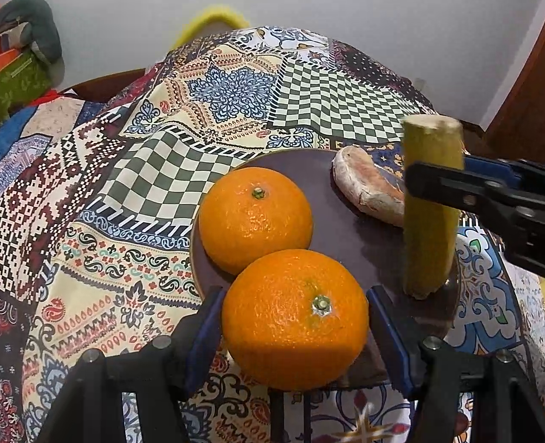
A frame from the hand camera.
Question: Between the patchwork cloth located at [230, 90] and the dark plate located at [353, 242], how far is it?
Answer: The 3D distance between the dark plate located at [353, 242] and the patchwork cloth located at [230, 90] comes to 262mm.

Question: What's the spatial distance between pixel [440, 417] and the peeled pale fruit located at [372, 191]?
Answer: From pixel [440, 417] to the peeled pale fruit located at [372, 191] it is 175mm.

Question: what depth is the dark plate located at [353, 242] at
Answer: The dark plate located at [353, 242] lies at roughly 185mm from the camera.

